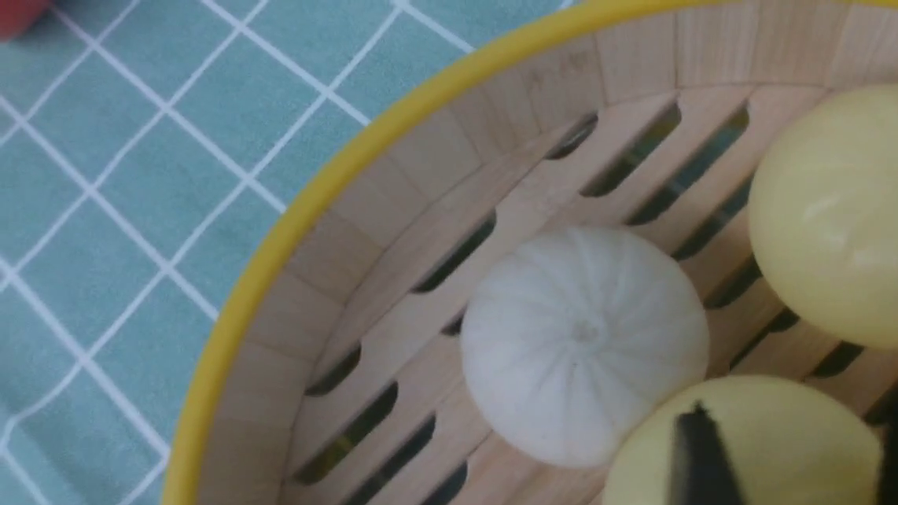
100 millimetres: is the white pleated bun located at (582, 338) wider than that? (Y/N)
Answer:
N
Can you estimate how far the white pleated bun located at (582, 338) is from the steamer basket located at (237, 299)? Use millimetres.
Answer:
74
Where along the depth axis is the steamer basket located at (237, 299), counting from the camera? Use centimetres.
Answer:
15.3
